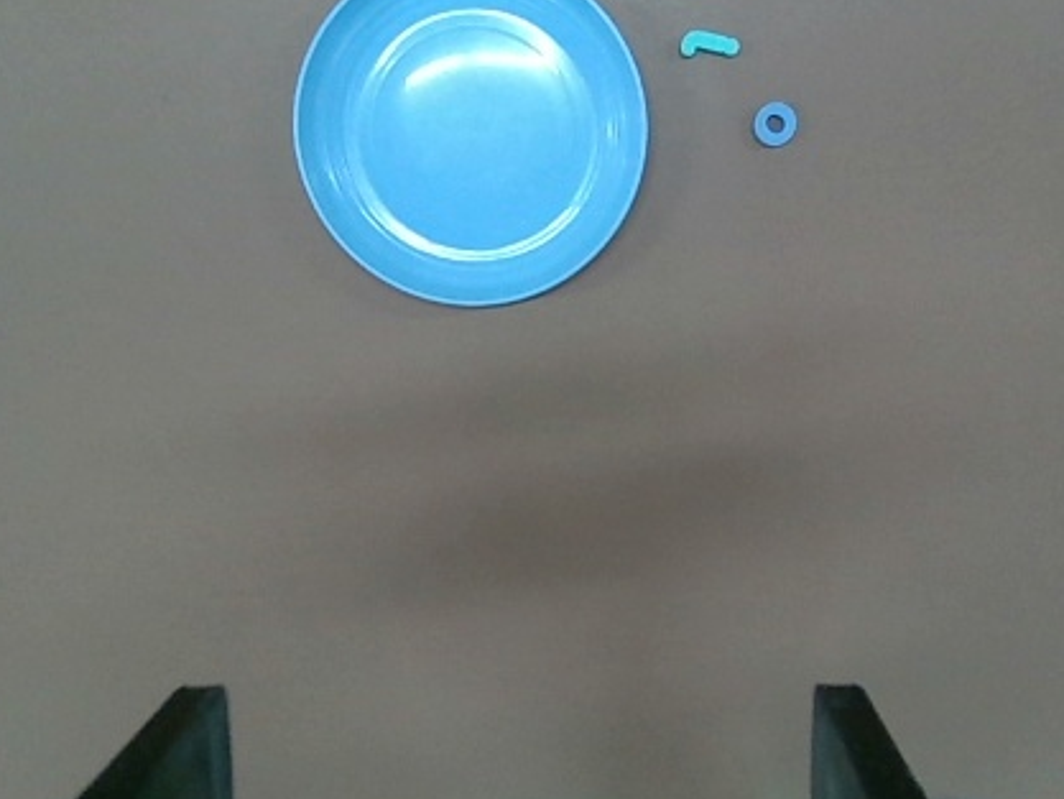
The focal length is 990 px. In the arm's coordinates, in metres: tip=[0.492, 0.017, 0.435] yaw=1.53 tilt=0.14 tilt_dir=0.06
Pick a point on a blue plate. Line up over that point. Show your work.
Blue plate: at (473, 128)
Where the gripper would land: (557, 275)
Gap right in the image: about -0.047 m
Gap up in the image: about 0.083 m
Image right, in the arm's axes = (cos(yaw), sin(yaw)) = (cos(1.53), sin(1.53)) = (0.041, 0.999)
Image up, in the arm's axes = (-sin(yaw), cos(yaw)) = (-0.999, 0.041)
Move = gap right * image right + gap up * image up = -0.047 * (0.041, 0.999) + 0.083 * (-0.999, 0.041) = (-0.085, -0.044) m
Goal = tip + move = (0.492, 0.017) + (-0.085, -0.044) = (0.407, -0.027) m
Length of the move = sqrt((-0.085)^2 + (-0.044)^2) = 0.096 m
Lined up already (within 0.02 m)? 0.096 >= 0.02, so no
